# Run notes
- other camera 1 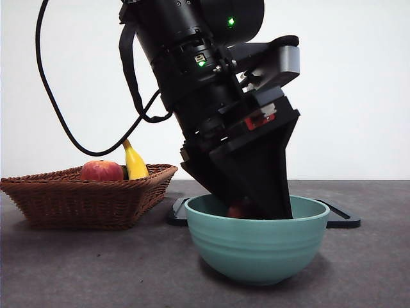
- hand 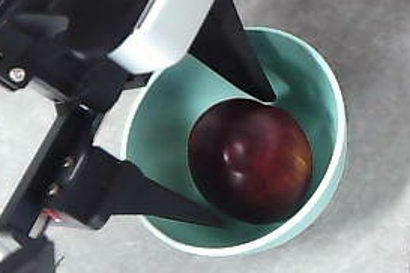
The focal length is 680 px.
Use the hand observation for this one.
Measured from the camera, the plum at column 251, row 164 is 31.1 cm away.
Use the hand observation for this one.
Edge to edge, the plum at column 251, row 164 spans 6.0 cm.
